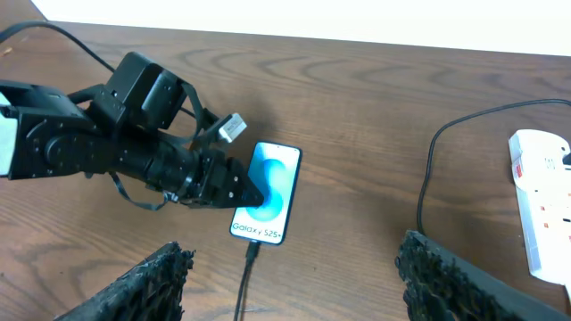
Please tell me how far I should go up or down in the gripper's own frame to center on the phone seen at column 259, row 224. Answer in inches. For the arm to point straight at the phone seen at column 259, row 224, its up/down shift in gripper coordinates is 7.2 inches down.
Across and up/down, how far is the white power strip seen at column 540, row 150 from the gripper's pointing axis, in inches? To center the white power strip seen at column 540, row 150 on the tool axis, the gripper moves 12.7 inches to the right and 2.7 inches down.
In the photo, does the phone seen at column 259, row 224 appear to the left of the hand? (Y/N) Y.
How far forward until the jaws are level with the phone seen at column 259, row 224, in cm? That'd be 26.3 centimetres.
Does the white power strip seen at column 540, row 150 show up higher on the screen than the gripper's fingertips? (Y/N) Y.
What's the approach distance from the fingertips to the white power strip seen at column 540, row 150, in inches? The white power strip seen at column 540, row 150 is 10.4 inches ahead.
